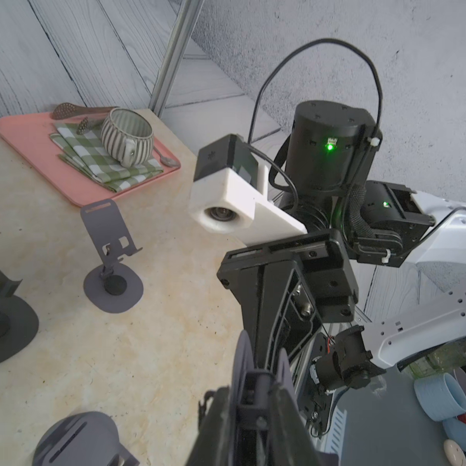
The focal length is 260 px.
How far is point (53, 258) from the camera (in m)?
0.391
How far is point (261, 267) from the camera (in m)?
0.188
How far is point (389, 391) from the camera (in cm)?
66.2
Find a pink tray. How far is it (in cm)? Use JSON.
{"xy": [24, 130], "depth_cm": 47.5}
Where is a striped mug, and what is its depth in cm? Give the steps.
Position in the image: (127, 130)
Edge pixels: (111, 157), (143, 118)
Apparent size = sqrt((143 - 111)^2 + (157 - 118)^2) = 50 px
Physical size ≈ 10.7 cm
Depth = focal length * physical size / apparent size = 260 * 10.7 / 50 = 55.6 cm
